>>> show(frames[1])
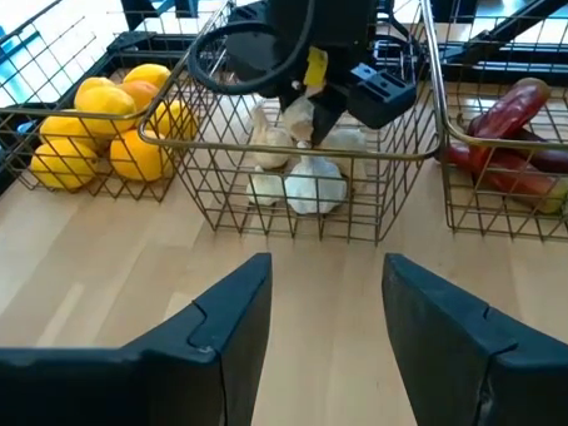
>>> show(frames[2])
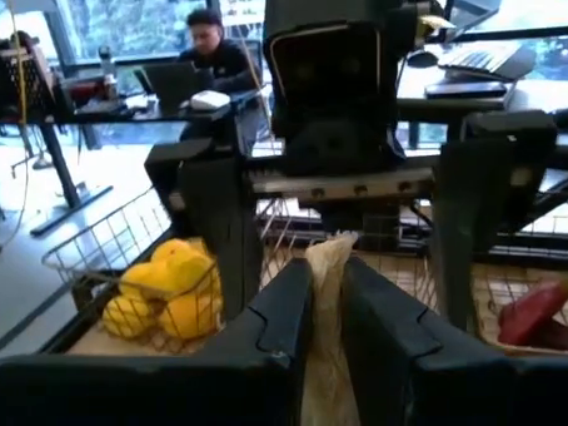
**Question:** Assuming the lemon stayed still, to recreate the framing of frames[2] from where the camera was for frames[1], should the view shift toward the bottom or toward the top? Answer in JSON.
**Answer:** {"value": "toward the top"}

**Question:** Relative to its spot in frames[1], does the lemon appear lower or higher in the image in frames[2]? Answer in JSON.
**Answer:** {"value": "lower"}

